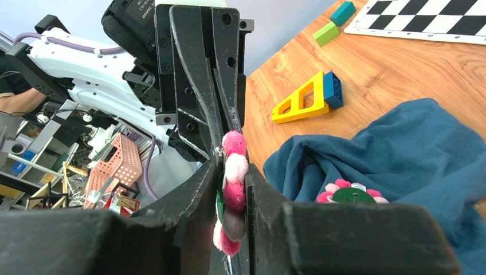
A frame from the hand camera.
Measured left/right from the fingertips, the yellow block at (x=292, y=102) sits 11 cm to the right.
The along-axis distance from the fingertips to the yellow block at (x=292, y=102) works out to 28 cm.
Measured against the claw, the blue block at (x=333, y=88) lies right.
The distance from the camera to the blue block at (x=333, y=88) is 42 cm.
